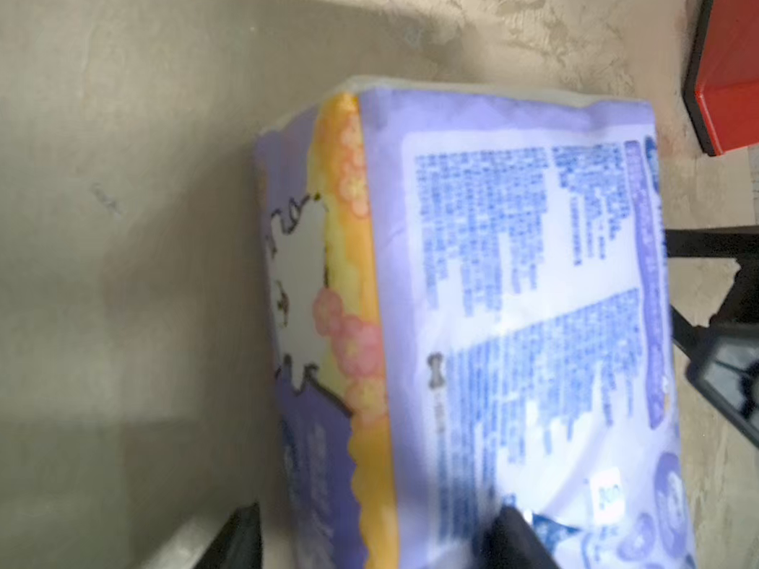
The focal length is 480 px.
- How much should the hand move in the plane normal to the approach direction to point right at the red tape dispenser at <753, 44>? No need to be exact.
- It's 25 cm to the right and 4 cm up.
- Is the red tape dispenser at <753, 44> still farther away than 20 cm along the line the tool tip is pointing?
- Yes
